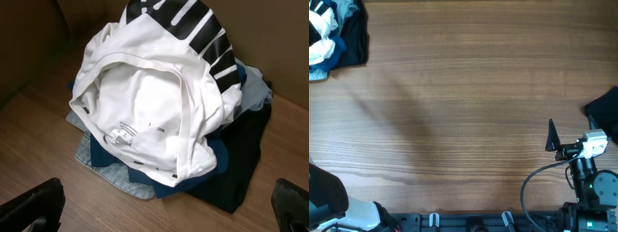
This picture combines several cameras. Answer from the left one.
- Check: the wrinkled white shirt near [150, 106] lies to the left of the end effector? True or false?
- true
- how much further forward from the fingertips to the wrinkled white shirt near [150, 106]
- 0.177 m
